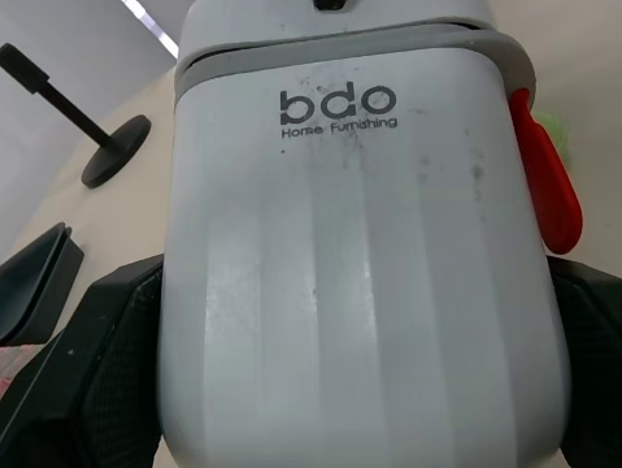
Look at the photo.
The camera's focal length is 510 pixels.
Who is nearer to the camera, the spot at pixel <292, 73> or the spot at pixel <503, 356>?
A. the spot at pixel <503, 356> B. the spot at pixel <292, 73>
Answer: A. the spot at pixel <503, 356>
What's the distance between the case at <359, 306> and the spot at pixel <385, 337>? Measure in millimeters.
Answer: 5 mm.
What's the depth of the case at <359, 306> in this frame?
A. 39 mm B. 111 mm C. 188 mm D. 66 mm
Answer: D. 66 mm
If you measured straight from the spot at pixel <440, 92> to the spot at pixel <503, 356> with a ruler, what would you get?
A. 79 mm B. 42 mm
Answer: B. 42 mm
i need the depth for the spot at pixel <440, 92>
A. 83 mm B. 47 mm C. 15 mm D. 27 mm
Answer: A. 83 mm
